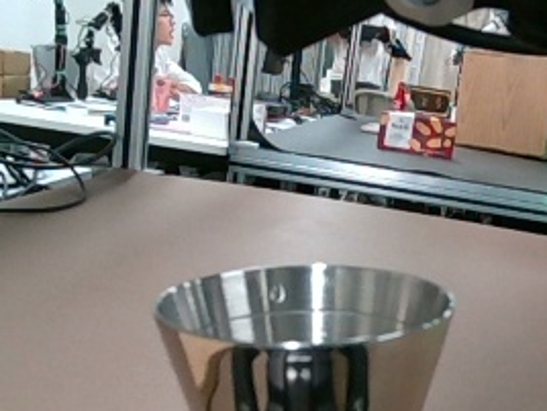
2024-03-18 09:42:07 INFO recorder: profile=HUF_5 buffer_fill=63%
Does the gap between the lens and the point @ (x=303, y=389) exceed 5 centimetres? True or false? True
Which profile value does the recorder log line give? The log line gives the profile as HUF_5.
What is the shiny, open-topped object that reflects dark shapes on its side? It is a metal cup or similar container.
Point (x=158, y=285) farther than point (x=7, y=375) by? 21.1 centimetres
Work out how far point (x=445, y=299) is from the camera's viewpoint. 13.0 centimetres
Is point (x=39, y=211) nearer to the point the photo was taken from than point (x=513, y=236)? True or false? True
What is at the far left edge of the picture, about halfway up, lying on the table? A tangle of black cables
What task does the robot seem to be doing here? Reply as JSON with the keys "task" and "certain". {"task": "possibly approaching or handling the metal container on the table", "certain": false}
